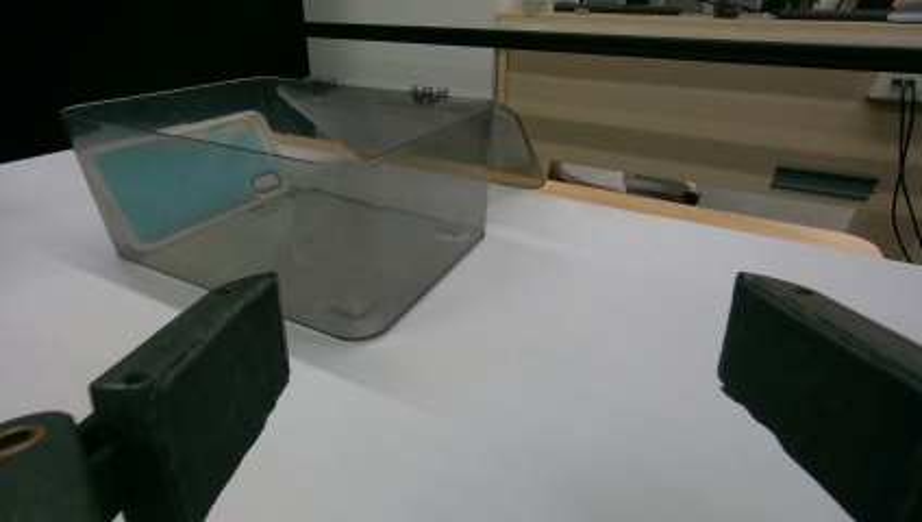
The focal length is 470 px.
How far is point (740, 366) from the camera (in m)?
0.088
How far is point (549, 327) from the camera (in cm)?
26.2
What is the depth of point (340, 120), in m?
0.395
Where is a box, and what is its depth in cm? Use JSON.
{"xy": [312, 179], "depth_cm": 20.6}
